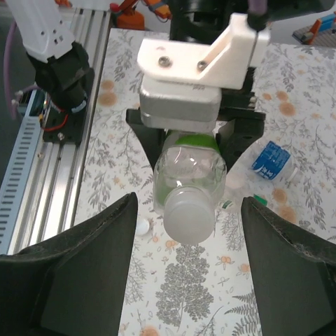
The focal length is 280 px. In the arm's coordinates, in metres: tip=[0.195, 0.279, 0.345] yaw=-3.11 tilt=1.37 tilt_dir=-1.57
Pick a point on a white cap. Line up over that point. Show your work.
White cap: at (190, 218)
Spot straight below the gripper: (184, 216)
Error right in the image ≈ 0.004 m
Error up in the image ≈ 0.000 m
Image right, in the arm's axes = (cos(yaw), sin(yaw)) = (cos(-3.11), sin(-3.11)) = (-1.000, -0.032)
Image up, in the arm's axes = (-sin(yaw), cos(yaw)) = (0.032, -1.000)
Move = error right × image right + error up × image up = 0.004 × (-1.000, -0.032) + 0.000 × (0.032, -1.000) = (-0.004, 0.000) m
Goal = tip + move = (0.195, 0.279) + (-0.004, 0.000) = (0.191, 0.279) m
Length of the move = √((-0.004)² + 0.000²) = 0.004 m
Already lined up (within 0.02 m)? 0.004 < 0.02, so yes
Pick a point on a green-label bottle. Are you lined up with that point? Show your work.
Green-label bottle: at (190, 164)
Spot straight below the gripper: (184, 216)
Error right in the image ≈ 0.005 m
Error up in the image ≈ 0.046 m
Image right, in the arm's axes = (cos(yaw), sin(yaw)) = (cos(-3.11), sin(-3.11)) = (-1.000, -0.032)
Image up, in the arm's axes = (-sin(yaw), cos(yaw)) = (0.032, -1.000)
Move = error right × image right + error up × image up = 0.005 × (-1.000, -0.032) + 0.046 × (0.032, -1.000) = (-0.004, -0.046) m
Goal = tip + move = (0.195, 0.279) + (-0.004, -0.046) = (0.191, 0.233) m
Length of the move = √((-0.004)² + (-0.046)²) = 0.046 m
Lined up (within 0.02 m)? 0.046 ≥ 0.02, so no
